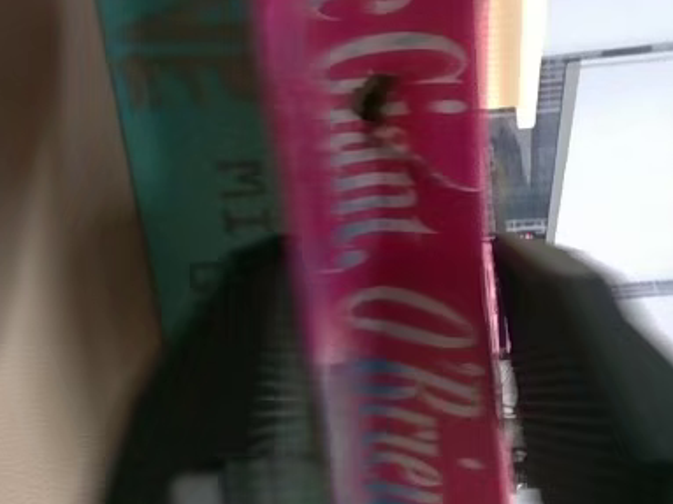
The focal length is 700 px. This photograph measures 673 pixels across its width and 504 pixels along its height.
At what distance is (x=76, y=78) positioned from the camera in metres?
0.120

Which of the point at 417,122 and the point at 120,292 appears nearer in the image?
the point at 417,122

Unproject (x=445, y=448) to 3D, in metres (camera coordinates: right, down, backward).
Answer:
(0.017, 0.031, -0.113)

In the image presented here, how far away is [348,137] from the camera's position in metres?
0.096

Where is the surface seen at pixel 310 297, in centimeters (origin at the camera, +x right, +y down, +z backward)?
(-0.4, 0.6, -10.1)

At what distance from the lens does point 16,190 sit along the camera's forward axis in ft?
0.359

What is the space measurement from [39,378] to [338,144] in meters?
0.066

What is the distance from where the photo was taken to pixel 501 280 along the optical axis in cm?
10.4

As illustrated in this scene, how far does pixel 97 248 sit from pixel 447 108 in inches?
2.83

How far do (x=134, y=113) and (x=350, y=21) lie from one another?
0.170 ft

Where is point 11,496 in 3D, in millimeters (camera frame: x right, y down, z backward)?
(-52, 39, -112)

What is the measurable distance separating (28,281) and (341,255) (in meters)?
0.053

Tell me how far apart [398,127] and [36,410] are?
7.7cm

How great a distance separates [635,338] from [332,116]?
47 mm

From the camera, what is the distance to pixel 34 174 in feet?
0.368

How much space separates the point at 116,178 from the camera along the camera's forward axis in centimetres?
13.3

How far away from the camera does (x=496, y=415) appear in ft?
0.355

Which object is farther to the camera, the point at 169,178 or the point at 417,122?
the point at 169,178

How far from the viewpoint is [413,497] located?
117mm

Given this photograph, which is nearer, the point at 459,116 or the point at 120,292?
the point at 459,116

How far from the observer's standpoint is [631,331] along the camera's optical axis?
79 millimetres
